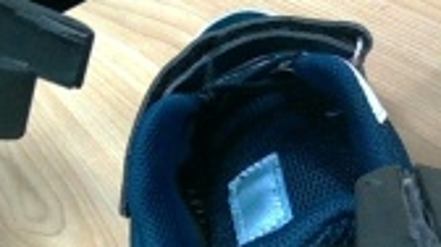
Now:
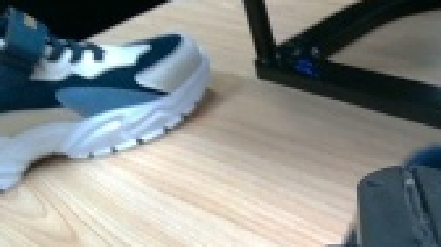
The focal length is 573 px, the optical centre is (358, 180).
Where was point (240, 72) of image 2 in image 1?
[430, 58]
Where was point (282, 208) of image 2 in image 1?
out of view
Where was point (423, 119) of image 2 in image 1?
out of view
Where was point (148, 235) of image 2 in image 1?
out of view
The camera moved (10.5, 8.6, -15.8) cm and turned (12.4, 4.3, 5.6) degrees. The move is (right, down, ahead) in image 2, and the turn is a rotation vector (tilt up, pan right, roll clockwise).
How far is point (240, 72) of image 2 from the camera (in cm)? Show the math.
Same point in image 1: (430, 58)
Lens distortion: small
Without the rotation = (430, 58) rotated by (-12.4, -4.3, -5.6) degrees = (380, 180)
Disparity in x = 380 - 240 = 140 px
Pixels from centre = 380 - 358 = 22 px
Depth = (focal length * move right - pixels from centre * move ahead) / disparity = (573 * 10.5 - 22 * (-15.8)) / 140 = (6016.5 - (-347.6)) / 140 = 6364.1 / 140 = 45.5 cm
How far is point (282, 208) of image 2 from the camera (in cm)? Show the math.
Same point in image 1: out of view, so can't triangulate
Estimated depth ≈ 31.1 cm
